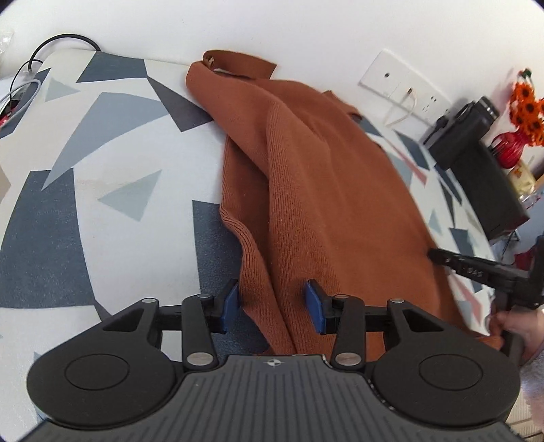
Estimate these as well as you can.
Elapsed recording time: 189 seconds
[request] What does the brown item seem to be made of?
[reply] Soft fabric
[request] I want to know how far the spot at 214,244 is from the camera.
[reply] Roughly 7.8 inches
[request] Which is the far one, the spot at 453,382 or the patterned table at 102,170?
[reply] The patterned table at 102,170
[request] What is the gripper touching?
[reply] The black gripper's fingers are touching the brown cloth.
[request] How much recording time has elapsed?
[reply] The elapsed recording time is 189 seconds.
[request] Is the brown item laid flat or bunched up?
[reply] Loosely folded and bunched
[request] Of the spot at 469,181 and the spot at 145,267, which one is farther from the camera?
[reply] The spot at 469,181
